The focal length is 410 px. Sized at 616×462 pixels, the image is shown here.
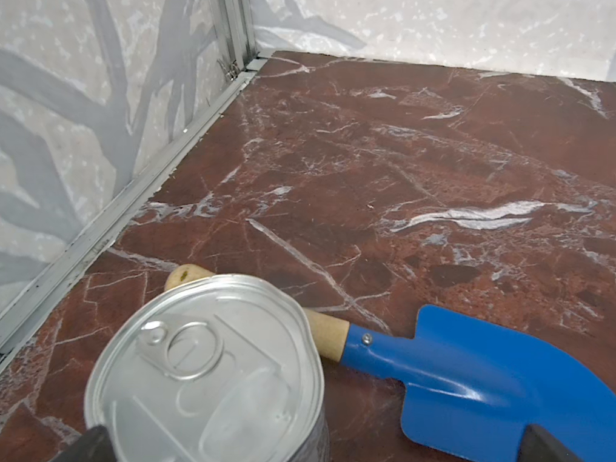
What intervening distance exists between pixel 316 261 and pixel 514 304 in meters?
0.11

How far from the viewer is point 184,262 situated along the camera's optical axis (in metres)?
0.25

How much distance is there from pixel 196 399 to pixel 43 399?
114 millimetres

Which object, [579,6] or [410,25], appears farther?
[410,25]

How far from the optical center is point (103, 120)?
345 millimetres

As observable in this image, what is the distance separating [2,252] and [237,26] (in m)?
0.30

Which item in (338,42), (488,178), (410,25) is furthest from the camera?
(338,42)

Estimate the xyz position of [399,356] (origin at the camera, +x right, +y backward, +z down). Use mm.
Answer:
(41, -184, 52)

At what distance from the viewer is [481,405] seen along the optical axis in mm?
175

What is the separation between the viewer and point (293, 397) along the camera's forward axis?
0.13 meters

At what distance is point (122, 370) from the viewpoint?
139 millimetres

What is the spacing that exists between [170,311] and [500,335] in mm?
149

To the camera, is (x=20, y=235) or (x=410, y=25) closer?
(x=20, y=235)

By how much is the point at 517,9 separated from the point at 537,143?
15.2 cm

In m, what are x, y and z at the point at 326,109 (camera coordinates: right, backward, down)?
(0.017, -0.350, -0.099)

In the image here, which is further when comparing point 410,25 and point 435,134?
point 410,25

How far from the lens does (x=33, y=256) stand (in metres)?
0.31

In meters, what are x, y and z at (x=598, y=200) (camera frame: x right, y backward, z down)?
(0.185, -0.256, -0.019)

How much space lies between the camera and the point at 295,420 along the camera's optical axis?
123 mm

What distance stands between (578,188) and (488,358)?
0.15 metres

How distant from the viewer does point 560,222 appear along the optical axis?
24.6cm

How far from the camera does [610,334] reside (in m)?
0.20

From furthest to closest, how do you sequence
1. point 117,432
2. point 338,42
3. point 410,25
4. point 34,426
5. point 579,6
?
point 338,42 → point 410,25 → point 579,6 → point 34,426 → point 117,432
